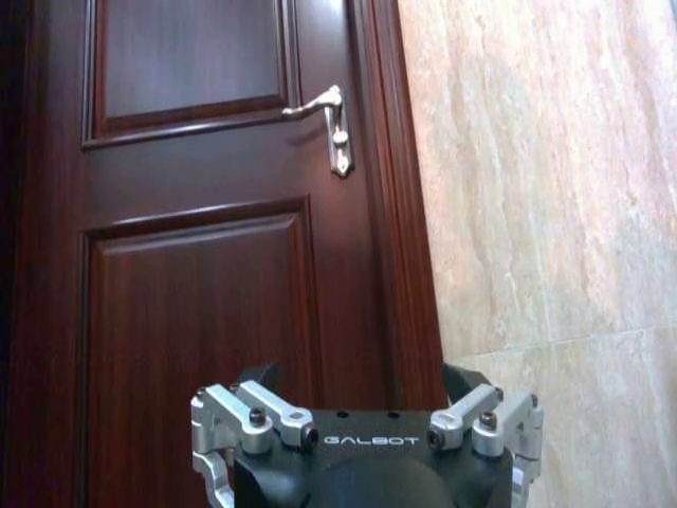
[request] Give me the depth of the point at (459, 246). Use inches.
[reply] 22
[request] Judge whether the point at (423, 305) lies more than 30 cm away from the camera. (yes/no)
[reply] yes
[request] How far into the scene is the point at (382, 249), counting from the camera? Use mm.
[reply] 572
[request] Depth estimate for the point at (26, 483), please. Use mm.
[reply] 597
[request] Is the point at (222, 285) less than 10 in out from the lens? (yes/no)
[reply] no
